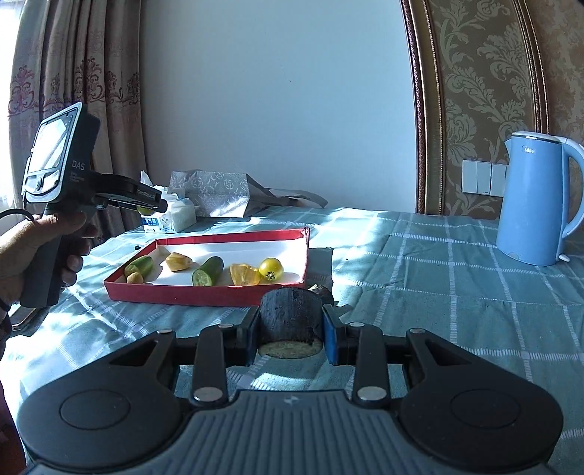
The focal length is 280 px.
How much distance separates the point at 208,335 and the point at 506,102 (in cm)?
84.5

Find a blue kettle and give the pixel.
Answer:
(535, 200)

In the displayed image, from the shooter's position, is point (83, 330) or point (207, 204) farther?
point (207, 204)

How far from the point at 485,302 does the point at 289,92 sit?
85.5cm

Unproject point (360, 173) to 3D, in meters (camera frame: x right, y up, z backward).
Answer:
(0.217, 0.205, -0.855)

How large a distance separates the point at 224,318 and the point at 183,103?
109.5cm

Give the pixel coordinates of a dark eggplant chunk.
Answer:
(291, 314)

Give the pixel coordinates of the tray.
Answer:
[203,295]

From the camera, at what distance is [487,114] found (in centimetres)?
55.9

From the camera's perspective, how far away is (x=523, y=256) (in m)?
0.37

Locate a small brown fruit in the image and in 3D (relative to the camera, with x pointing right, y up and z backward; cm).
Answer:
(134,279), at (-25.3, -6.5, -39.6)

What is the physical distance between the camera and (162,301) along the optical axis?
1.192ft

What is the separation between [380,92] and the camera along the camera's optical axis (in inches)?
29.02

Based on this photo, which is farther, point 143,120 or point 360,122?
point 143,120

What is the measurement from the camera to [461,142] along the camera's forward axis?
62.1cm

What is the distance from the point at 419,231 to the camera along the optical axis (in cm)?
55.7

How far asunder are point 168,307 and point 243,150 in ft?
2.60

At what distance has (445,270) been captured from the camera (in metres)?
0.39

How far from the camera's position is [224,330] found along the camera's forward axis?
9.3cm

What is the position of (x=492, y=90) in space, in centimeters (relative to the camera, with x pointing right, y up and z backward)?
(53.6, 40.0, -52.8)

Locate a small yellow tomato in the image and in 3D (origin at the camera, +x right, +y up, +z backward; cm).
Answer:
(270, 269), at (-3.0, -4.4, -39.1)

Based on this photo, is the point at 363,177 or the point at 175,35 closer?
the point at 363,177
